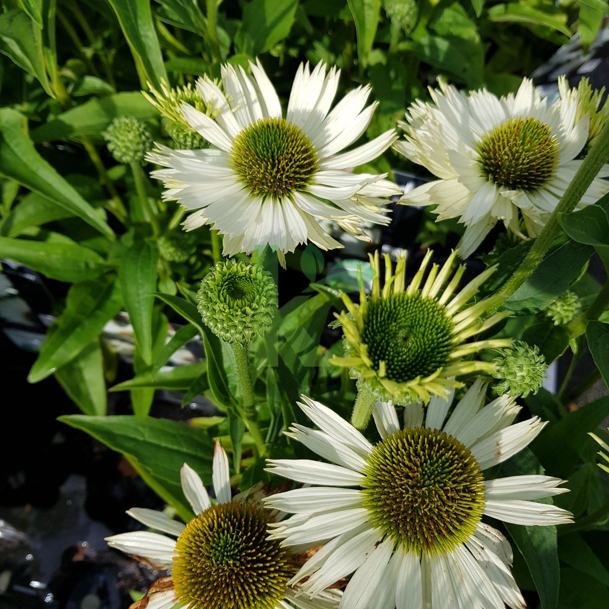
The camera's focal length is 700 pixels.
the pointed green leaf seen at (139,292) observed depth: 11.6 in
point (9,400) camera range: 15.4 in
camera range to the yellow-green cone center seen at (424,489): 8.5 in
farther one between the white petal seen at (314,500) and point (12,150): point (12,150)
